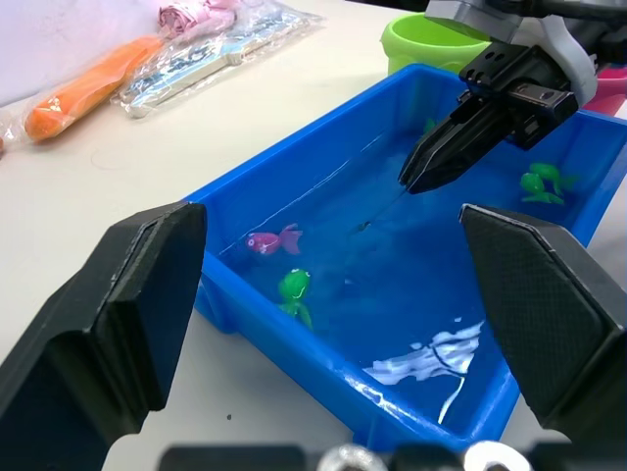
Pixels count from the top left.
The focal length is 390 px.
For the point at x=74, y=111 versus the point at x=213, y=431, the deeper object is the point at x=74, y=111.
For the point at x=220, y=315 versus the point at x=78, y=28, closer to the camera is the point at x=220, y=315.
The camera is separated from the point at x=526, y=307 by 72 millimeters.
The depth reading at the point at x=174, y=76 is 483 millimeters.
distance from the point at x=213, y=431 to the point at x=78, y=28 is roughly 523 millimeters
